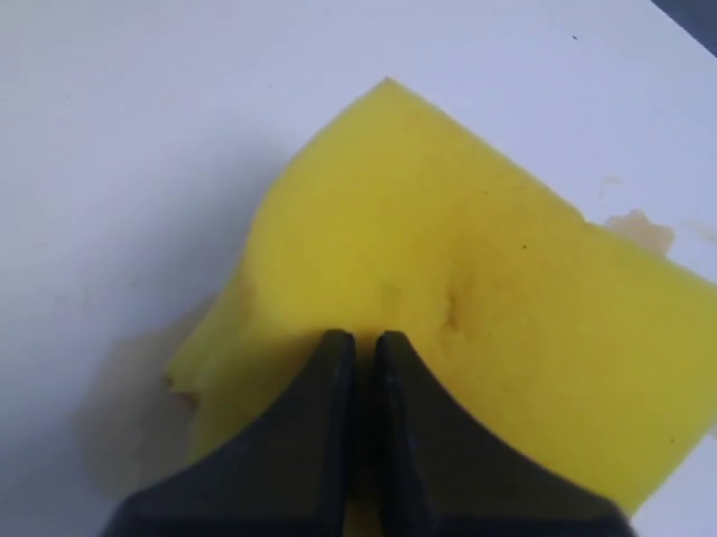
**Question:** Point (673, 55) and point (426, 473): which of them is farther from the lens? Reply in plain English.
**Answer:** Point (673, 55), I'd say.

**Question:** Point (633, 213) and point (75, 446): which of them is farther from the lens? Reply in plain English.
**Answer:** Point (633, 213), I'd say.

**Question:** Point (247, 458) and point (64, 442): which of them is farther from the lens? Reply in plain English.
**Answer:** Point (64, 442), I'd say.

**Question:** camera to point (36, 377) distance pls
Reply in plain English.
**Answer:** 16.7cm or so.

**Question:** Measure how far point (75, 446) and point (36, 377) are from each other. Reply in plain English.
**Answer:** 2.5cm

